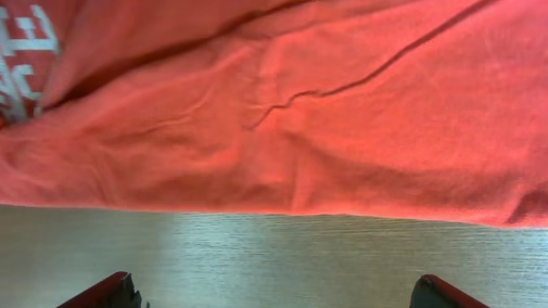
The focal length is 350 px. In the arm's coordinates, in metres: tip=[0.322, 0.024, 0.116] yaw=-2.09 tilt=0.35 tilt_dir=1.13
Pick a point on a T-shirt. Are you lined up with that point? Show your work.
T-shirt: at (381, 92)
Spot straight below the gripper: (351, 132)
Error right in the image ≈ 0.013 m
Error up in the image ≈ 0.025 m
Image right, in the arm's axes = (cos(yaw), sin(yaw)) = (cos(-2.09), sin(-2.09)) = (-0.496, -0.868)
Image up, in the arm's axes = (-sin(yaw), cos(yaw)) = (0.868, -0.496)
Move = error right × image right + error up × image up = 0.013 × (-0.496, -0.868) + 0.025 × (0.868, -0.496) = (0.015, -0.024) m
New position = tip + move = (0.322, 0.024) + (0.015, -0.024) = (0.337, 0.000) m
Length of the move = √(0.015² + (-0.024)²) = 0.028 m
Lined up (within 0.02 m)? 0.028 ≥ 0.02, so no
